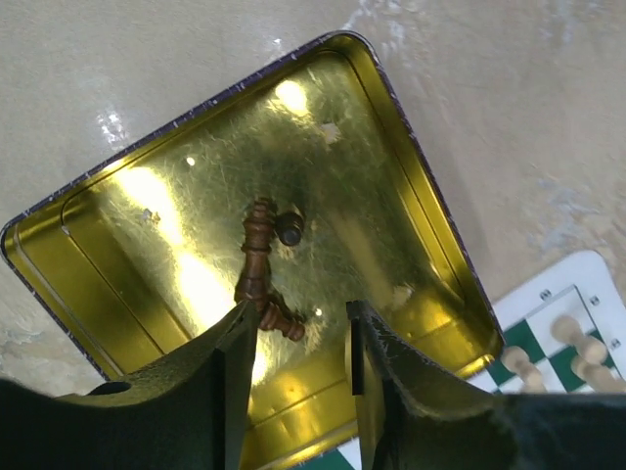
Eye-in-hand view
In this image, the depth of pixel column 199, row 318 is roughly 24cm.
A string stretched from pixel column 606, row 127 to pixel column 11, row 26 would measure 31cm.
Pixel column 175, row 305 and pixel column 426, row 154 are 16cm apart.
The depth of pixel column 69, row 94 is 21cm.
